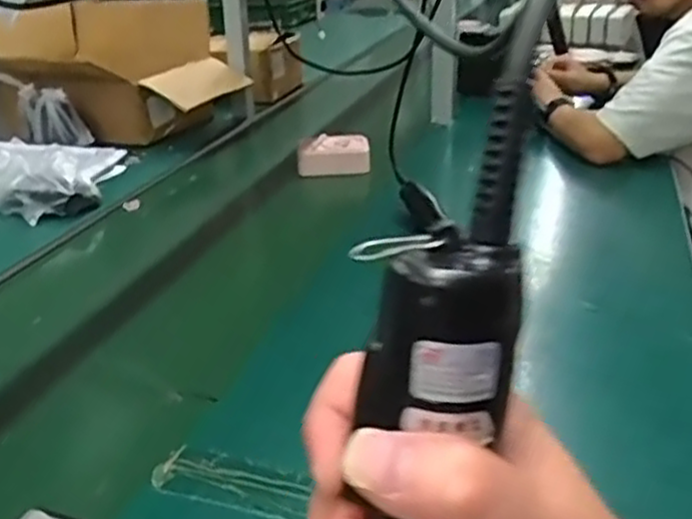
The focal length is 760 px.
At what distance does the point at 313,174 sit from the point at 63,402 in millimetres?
690

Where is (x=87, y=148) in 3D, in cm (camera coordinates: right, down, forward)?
(-48.4, -20.7, 140.3)

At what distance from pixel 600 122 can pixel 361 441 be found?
1.195 metres

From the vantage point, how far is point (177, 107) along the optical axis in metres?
1.465

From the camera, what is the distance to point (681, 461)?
2.158 ft

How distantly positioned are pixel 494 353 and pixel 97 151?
1.325 m

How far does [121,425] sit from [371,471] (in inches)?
23.74

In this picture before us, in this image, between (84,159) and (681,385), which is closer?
(681,385)

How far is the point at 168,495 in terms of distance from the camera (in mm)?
590

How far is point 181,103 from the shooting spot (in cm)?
145.9

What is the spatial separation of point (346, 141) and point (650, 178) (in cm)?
52.8

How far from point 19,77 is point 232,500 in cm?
116.2

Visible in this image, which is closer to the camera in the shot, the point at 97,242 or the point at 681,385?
the point at 681,385

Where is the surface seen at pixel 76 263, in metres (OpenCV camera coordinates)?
(-0.428, 0.006, 1.189)

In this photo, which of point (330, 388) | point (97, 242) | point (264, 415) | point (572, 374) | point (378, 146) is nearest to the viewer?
point (330, 388)

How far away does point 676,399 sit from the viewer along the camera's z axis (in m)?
0.730

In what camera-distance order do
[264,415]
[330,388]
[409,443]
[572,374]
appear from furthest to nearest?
1. [572,374]
2. [264,415]
3. [330,388]
4. [409,443]

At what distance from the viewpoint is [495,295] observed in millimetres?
194

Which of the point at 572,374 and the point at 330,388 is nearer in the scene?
the point at 330,388

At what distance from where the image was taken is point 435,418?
200mm

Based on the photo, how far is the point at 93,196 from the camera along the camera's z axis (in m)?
1.185

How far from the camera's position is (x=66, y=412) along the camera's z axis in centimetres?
73.0

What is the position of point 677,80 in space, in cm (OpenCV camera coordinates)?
(51.5, -27.8, 121.4)
